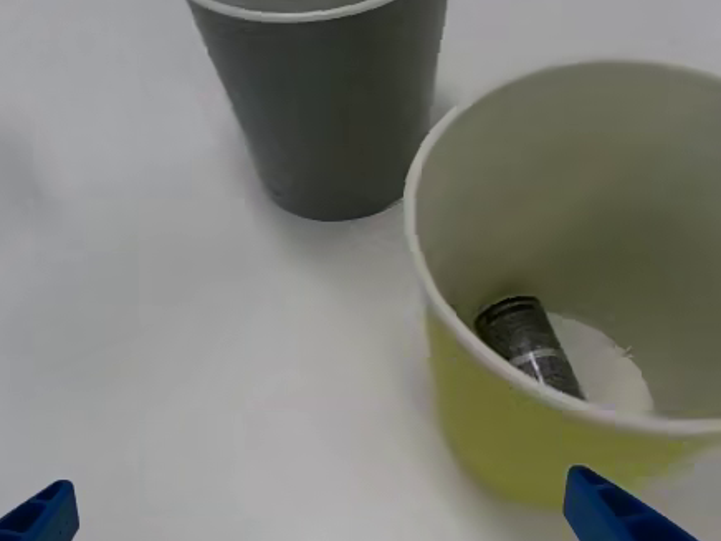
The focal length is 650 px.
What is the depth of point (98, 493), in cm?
47.1
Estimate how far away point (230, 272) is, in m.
0.572
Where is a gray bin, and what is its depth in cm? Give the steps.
Pixel: (326, 108)
Edge pixels: (188, 6), (439, 51)
Apparent span = sqrt((439 - 188)**2 + (51 - 6)**2) = 255 px
True span ~ 17.9 cm
Distance from the camera = focal length * true span / apparent span = 650 * 17.9 / 255 = 45.6 cm
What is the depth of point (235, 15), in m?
0.380
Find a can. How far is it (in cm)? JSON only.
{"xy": [525, 341], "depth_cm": 44.0}
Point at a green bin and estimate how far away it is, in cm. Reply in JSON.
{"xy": [506, 439], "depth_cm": 32.8}
